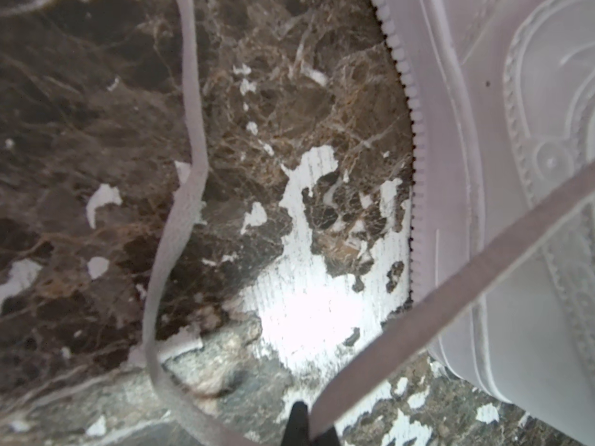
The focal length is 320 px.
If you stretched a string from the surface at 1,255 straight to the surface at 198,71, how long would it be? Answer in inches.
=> 2.9 inches
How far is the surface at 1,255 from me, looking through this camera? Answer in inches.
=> 3.6 inches
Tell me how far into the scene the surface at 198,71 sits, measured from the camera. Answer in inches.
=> 4.1 inches
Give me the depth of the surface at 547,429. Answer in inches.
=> 9.5 inches
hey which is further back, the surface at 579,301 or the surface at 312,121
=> the surface at 312,121
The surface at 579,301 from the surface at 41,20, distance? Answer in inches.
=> 6.4 inches
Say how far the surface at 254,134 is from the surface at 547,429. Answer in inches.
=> 12.1 inches
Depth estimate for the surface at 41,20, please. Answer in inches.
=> 3.4 inches
